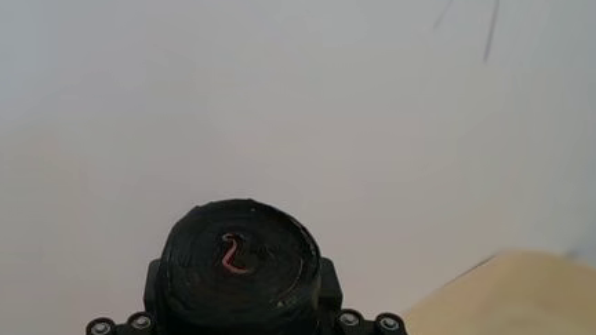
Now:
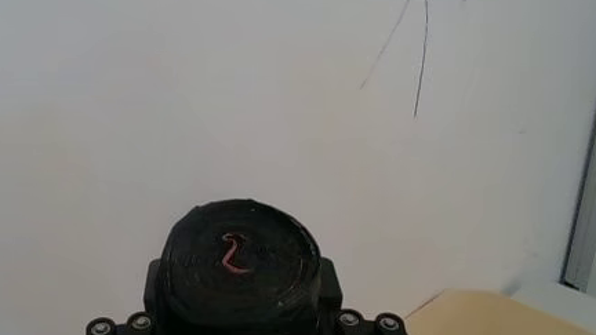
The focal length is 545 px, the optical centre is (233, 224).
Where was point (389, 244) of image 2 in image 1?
[453, 192]
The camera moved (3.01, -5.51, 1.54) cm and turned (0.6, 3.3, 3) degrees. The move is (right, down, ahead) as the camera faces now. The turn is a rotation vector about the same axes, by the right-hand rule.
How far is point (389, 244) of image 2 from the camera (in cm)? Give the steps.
In image 1: (453, 192)
Lens distortion: small
Corrected for the turn = (453, 192) rotated by (-0.6, -3.3, -3) degrees = (415, 188)
Shift in y = 188 − 244 = -56 px
Pixels from centre = 188 − 224 = -36 px
Depth = (focal length × move down − pixels from centre × move ahead) / shift = (545 × (-5.51) − (-36) × 1.54) / (-56) = (-3002.95 − (-55.44)) / (-56) = -2947.51 / (-56) = 52.6 cm
